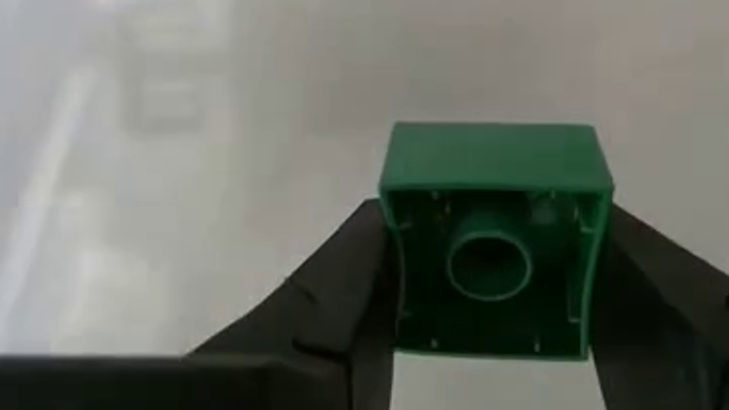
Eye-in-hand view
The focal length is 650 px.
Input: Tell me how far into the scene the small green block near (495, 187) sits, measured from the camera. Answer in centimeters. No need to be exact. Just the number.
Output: 9
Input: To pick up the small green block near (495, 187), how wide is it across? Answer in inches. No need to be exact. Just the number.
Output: 1
